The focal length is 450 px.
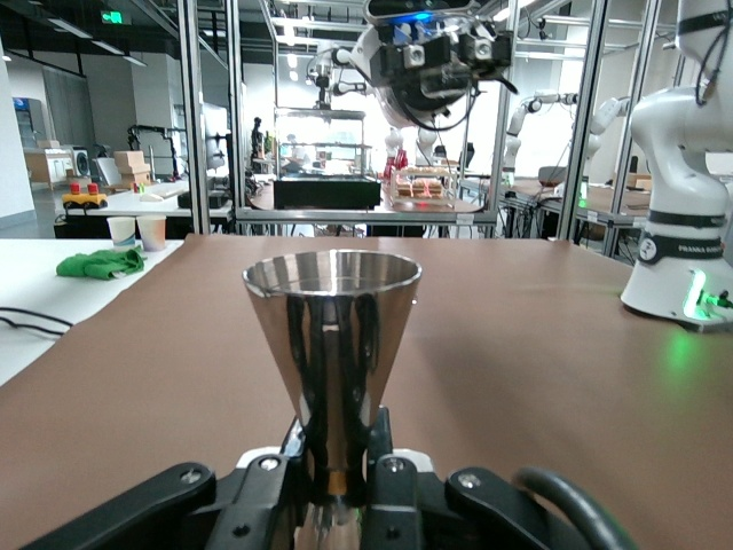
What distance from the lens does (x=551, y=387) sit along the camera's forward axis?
54.9cm

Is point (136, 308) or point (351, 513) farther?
point (136, 308)

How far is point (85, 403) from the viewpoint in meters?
0.479

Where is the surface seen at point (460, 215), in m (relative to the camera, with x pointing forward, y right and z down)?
(2.047, 0.419, -0.295)

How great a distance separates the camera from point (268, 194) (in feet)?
8.078

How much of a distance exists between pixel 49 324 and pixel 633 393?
849 mm

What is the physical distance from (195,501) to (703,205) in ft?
2.839

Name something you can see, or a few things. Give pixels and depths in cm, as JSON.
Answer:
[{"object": "cup", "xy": [332, 332], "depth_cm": 10.7}]

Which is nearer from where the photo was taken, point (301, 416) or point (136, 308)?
point (301, 416)

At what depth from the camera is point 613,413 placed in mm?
500

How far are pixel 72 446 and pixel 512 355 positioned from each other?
0.534 meters

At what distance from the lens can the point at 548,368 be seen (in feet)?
1.968

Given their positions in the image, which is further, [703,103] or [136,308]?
[136,308]

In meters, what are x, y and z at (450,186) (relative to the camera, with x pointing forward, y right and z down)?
(2.339, 0.425, -0.494)

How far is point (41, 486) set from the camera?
1.192 feet

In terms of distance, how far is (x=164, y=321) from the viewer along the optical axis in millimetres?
705

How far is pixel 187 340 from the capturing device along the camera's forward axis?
0.642m

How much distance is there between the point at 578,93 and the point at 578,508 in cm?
152.1
